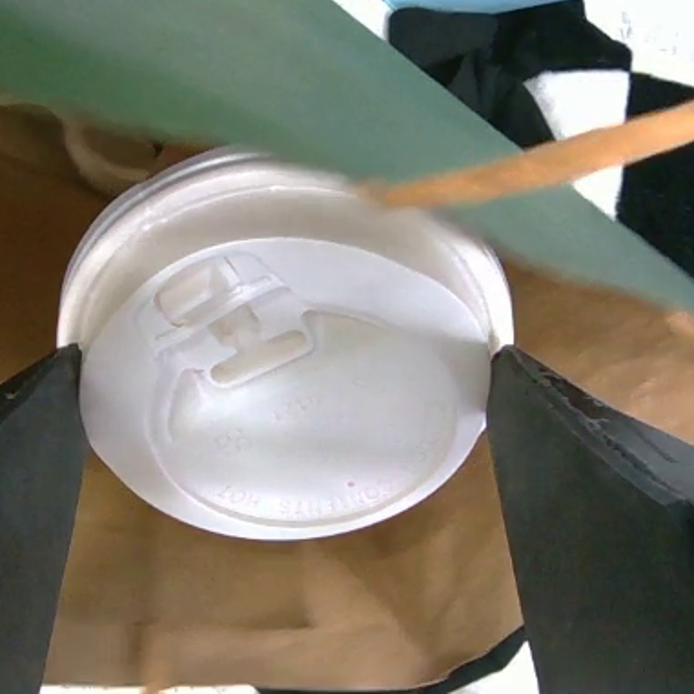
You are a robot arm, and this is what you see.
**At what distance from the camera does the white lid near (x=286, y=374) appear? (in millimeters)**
138

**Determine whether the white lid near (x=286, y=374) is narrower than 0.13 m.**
yes

